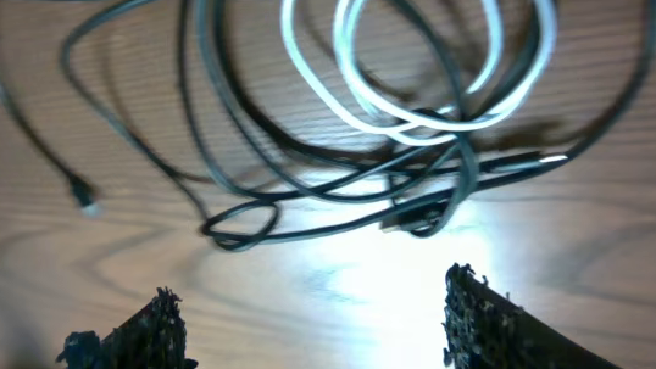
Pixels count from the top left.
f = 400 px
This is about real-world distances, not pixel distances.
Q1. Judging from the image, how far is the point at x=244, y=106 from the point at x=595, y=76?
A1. 16.7 centimeters.

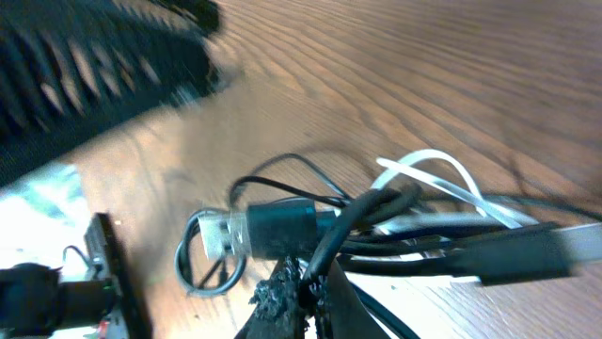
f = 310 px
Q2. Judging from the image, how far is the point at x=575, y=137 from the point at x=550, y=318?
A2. 11.2 centimeters.

